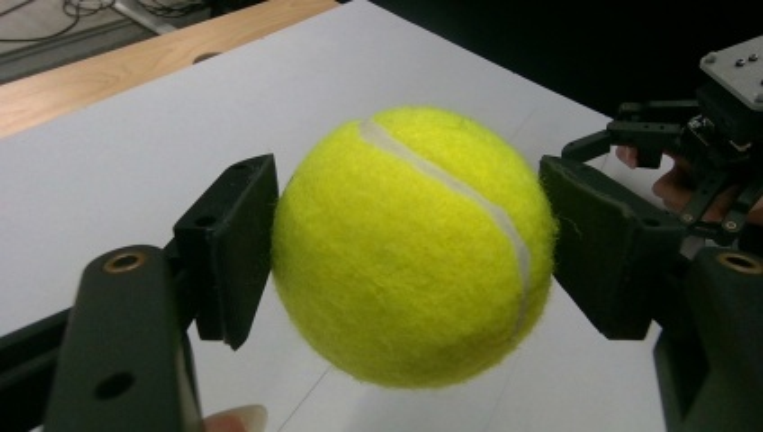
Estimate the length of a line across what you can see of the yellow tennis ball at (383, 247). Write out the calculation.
True size ≈ 6.7 cm
Opposite edges: (272, 247), (553, 247)
Size in the image = 553 - 272 = 281 px
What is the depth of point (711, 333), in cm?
6.0
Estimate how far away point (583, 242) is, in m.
0.091
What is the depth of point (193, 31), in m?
0.487
